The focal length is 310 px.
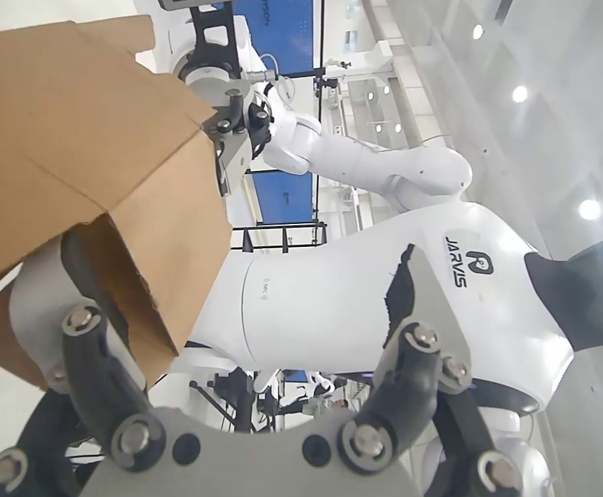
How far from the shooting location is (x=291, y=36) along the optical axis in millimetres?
2869

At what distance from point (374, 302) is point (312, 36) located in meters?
3.28

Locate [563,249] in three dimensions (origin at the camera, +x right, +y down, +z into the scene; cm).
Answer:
(318.6, 0.6, 403.7)

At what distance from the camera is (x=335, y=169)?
22.73 inches

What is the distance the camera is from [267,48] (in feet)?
9.64

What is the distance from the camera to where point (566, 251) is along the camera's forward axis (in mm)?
4004

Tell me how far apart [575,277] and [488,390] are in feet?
0.73

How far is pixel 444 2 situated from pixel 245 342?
6586 millimetres

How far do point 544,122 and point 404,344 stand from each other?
5.25m

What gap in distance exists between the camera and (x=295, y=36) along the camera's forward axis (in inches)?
113.18

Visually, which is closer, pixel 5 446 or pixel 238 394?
pixel 5 446

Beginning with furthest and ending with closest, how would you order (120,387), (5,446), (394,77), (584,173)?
(394,77), (584,173), (5,446), (120,387)

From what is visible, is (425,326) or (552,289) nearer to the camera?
(425,326)

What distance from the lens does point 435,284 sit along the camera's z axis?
0.347 ft

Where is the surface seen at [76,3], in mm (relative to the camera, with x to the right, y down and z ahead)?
(-303, -337, 345)

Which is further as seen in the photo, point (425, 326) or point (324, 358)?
point (324, 358)

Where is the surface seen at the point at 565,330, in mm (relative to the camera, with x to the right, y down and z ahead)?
(355, 111, 447)

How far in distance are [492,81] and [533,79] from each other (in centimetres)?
60.4

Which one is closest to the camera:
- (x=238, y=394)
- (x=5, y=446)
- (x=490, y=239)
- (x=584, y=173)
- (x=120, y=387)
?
(x=120, y=387)

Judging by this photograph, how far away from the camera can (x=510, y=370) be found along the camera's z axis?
1.262 ft

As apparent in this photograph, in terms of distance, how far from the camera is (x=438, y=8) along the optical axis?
5092mm

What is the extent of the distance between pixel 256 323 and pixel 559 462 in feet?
17.60

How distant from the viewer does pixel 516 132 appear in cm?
438.9
